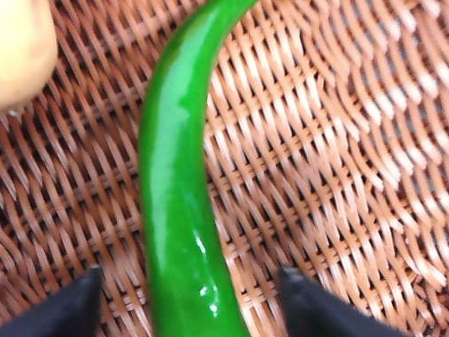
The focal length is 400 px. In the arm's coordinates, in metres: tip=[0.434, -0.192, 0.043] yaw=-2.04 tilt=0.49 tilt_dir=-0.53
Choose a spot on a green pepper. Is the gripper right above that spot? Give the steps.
Green pepper: at (185, 241)
Going straight down, the gripper lands at: (190, 279)
Error right in the picture ~ -0.001 m
Error up in the picture ~ 0.012 m
Picture right, in the arm's axes = (cos(yaw), sin(yaw)) = (cos(-2.04), sin(-2.04)) = (-0.452, -0.892)
Picture up, in the arm's axes = (-sin(yaw), cos(yaw)) = (0.892, -0.452)
Move = error right * picture right + error up * picture up = -0.001 * (-0.452, -0.892) + 0.012 * (0.892, -0.452) = (0.011, -0.005) m
Target = tip + move = (0.434, -0.192) + (0.011, -0.005) = (0.445, -0.197) m
Distance to move = sqrt(0.011**2 + (-0.005)**2) = 0.012 m
Lined up (within 0.02 m)? 0.012 < 0.02, so yes
